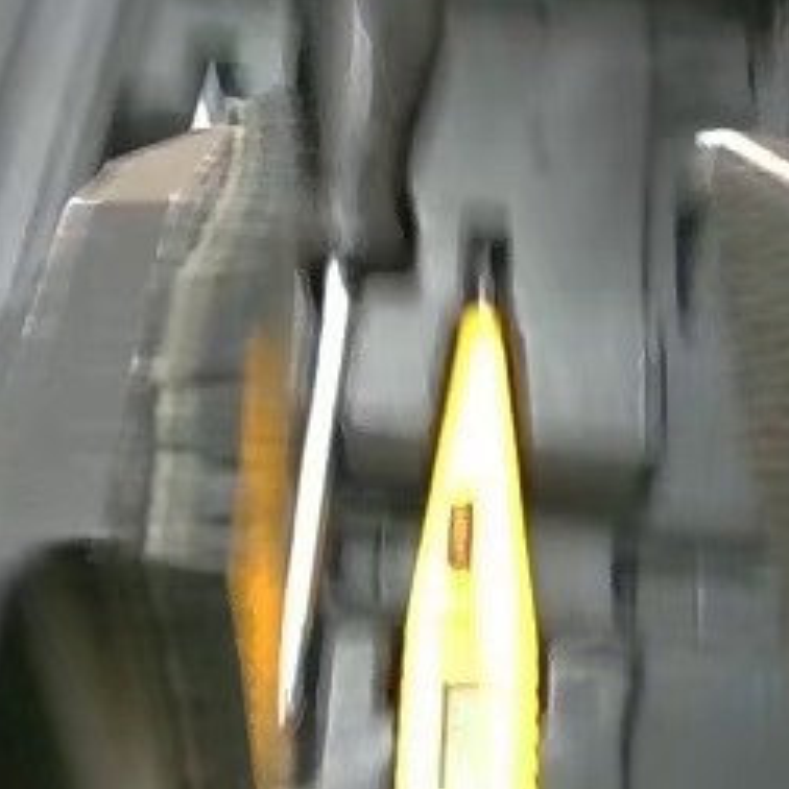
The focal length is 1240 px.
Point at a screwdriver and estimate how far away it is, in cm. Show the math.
Pixel: (464, 762)
Edge pixels: (411, 596), (530, 596)
Apparent span = 530 - 411 = 119 px
Physical span: about 1.7 cm
Distance from the camera = focal length * physical span / apparent span = 1240 * 1.7 / 119 = 17.7 cm
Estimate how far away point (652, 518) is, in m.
0.19
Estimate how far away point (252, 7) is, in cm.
24.2
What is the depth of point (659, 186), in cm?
22.6
